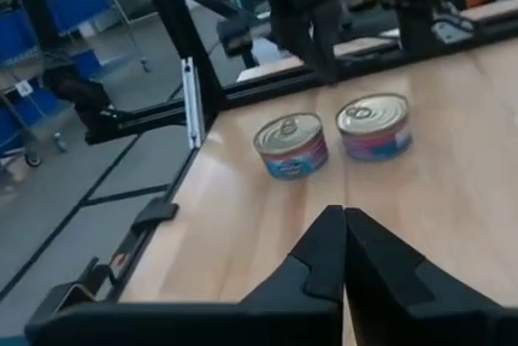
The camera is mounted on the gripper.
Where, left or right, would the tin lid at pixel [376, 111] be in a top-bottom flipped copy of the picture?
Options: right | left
right
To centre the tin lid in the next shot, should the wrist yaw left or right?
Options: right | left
right
